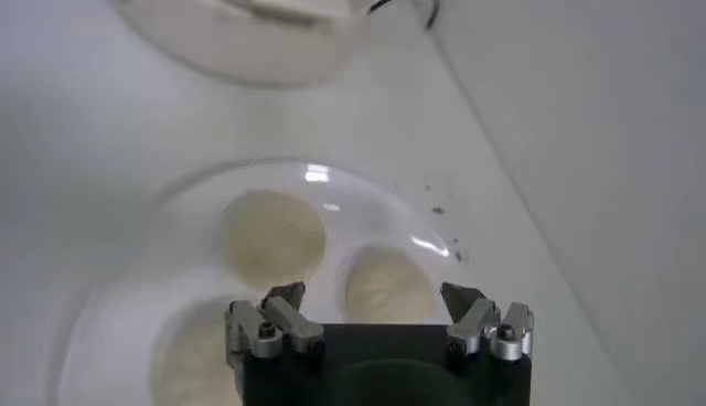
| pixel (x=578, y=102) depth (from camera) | 41.8 centimetres |
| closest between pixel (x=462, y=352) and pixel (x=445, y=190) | pixel (x=462, y=352) |
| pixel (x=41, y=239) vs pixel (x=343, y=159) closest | pixel (x=41, y=239) |
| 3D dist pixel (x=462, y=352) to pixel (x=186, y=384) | 19.6 centimetres |
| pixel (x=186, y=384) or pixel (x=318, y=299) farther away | pixel (x=318, y=299) |
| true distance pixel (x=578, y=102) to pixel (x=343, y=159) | 28.8 centimetres |
